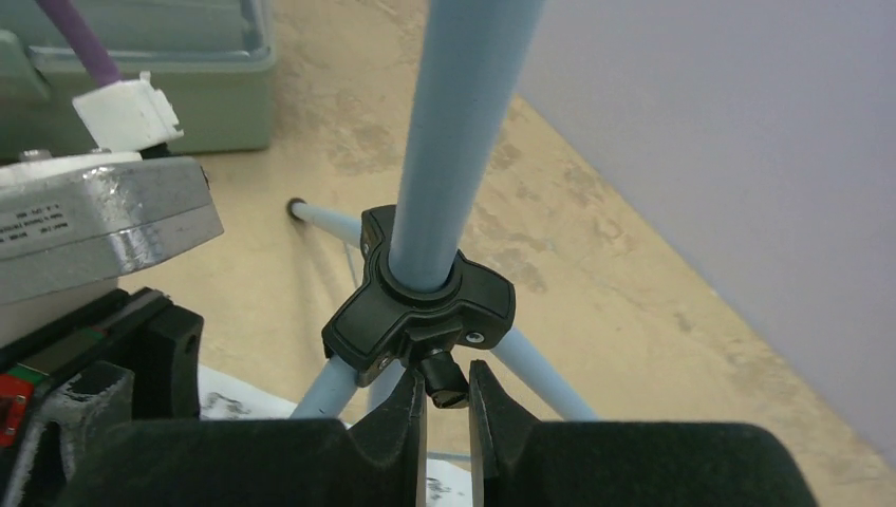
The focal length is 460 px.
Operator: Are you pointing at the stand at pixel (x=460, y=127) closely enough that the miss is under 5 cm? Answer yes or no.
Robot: No.
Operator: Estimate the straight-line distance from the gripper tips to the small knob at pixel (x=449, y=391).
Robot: ~18 mm.
